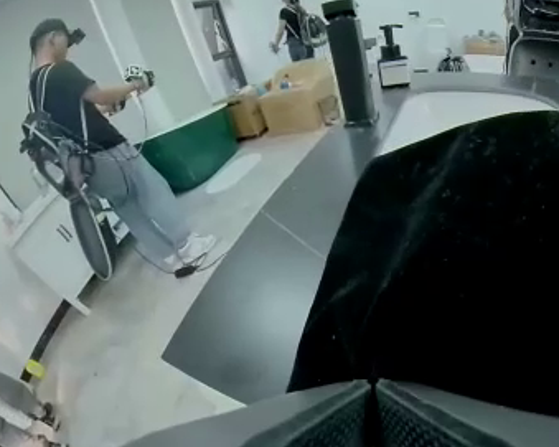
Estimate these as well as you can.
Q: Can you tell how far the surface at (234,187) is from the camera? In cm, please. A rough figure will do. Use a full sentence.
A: The surface at (234,187) appears at a camera distance of 224 centimeters.
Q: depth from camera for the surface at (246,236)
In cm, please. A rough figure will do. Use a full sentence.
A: From the lens, the surface at (246,236) is about 26 centimeters away.
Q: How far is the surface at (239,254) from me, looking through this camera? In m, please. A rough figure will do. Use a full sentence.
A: From the viewpoint of this photo, the surface at (239,254) is 0.24 meters away.
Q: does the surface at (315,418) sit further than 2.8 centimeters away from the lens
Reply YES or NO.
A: YES
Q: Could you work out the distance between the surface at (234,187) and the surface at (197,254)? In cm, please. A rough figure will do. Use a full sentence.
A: As the crow flies, the surface at (234,187) to the surface at (197,254) is 75 centimeters.
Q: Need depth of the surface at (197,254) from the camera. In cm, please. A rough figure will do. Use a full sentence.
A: Relative to the camera, the surface at (197,254) sits at a depth of 170 centimeters.
